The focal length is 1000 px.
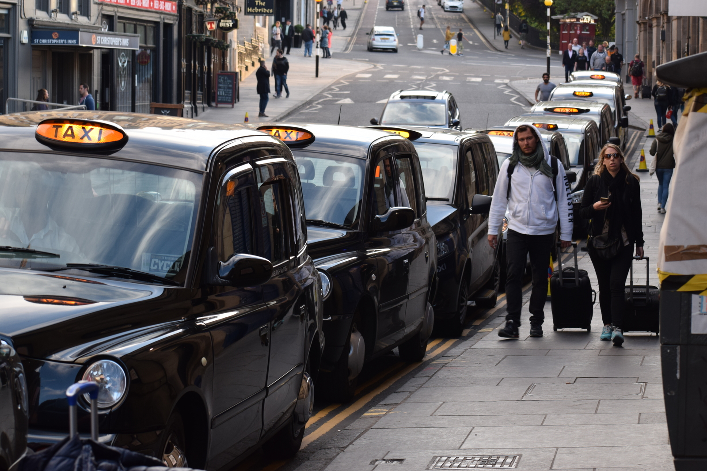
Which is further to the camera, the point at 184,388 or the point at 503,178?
the point at 503,178

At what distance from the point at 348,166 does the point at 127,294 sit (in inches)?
157

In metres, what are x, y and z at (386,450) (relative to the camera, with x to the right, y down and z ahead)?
(0.21, 1.33, 6.15)

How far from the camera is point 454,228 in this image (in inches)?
410

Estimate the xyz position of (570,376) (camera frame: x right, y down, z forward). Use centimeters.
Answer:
(178, 115, 819)

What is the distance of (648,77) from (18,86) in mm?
40047

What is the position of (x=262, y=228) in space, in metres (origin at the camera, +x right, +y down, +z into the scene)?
(-0.49, -0.04, 5.36)

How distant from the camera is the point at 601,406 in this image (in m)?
7.11

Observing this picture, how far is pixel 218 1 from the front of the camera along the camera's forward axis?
136 ft

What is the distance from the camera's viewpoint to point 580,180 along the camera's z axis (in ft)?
61.2

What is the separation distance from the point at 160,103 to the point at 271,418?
2979cm

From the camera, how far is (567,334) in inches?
400

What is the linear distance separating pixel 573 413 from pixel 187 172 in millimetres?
3499

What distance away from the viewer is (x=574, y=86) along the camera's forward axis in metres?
29.6

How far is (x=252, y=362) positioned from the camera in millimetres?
4887

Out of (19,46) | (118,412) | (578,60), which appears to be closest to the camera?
(118,412)

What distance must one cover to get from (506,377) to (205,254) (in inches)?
169

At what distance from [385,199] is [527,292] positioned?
19.9 ft

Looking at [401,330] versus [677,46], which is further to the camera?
[677,46]

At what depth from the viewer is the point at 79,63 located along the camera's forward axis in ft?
89.1

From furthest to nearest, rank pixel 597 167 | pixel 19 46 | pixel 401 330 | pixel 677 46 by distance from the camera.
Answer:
1. pixel 677 46
2. pixel 19 46
3. pixel 597 167
4. pixel 401 330

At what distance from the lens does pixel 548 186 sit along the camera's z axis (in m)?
9.59
